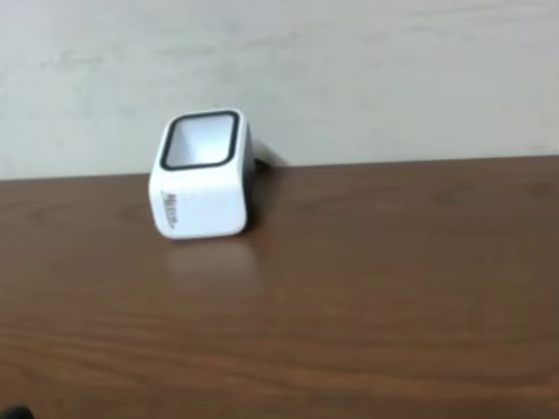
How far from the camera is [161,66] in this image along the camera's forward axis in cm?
62.0

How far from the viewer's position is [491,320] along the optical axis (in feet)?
1.164

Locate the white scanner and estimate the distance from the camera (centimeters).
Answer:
(202,175), 49.3 centimeters

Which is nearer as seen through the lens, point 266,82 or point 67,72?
point 266,82

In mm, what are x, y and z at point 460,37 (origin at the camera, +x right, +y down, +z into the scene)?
(178, -168, 535)

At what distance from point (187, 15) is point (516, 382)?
476 millimetres

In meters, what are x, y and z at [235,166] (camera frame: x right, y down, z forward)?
(-0.038, -0.038, 0.493)

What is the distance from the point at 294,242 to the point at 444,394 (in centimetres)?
21.5

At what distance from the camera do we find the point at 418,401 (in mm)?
305

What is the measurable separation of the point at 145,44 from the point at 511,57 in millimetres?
383

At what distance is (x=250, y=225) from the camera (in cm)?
52.8

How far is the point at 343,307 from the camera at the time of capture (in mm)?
393

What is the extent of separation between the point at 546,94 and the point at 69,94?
53.0 centimetres

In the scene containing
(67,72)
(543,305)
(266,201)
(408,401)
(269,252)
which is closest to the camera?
(408,401)

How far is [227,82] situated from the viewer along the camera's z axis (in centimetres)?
61.1

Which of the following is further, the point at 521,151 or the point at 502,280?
the point at 521,151

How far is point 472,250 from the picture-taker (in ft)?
1.415

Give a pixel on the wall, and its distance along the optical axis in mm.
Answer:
[474,27], 528 mm

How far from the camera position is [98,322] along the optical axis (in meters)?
0.425
